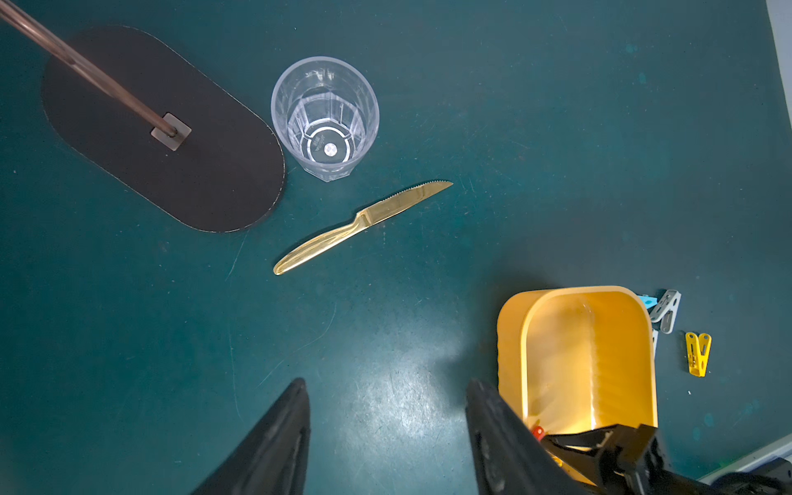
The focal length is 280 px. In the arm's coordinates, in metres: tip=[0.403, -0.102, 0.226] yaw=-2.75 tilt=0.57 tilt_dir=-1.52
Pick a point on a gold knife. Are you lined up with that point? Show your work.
Gold knife: pixel (408, 198)
Where the gripper would land: (352, 304)
Error right in the picture ≈ 0.063 m
Error up in the picture ≈ 0.111 m
Picture right, in the arm's axes = (cos(yaw), sin(yaw)) = (cos(-2.75), sin(-2.75)) = (-0.924, -0.382)
Picture up, in the arm's axes = (-sin(yaw), cos(yaw)) = (0.382, -0.924)
Move = error right × picture right + error up × picture up = 0.063 × (-0.924, -0.382) + 0.111 × (0.382, -0.924) = (-0.016, -0.127) m
New position = tip + move = (0.403, -0.102) + (-0.016, -0.127) = (0.387, -0.229) m
Distance to move = √((-0.016)² + (-0.127)²) = 0.128 m
Lined up (within 0.02 m)? 0.128 ≥ 0.02, so no
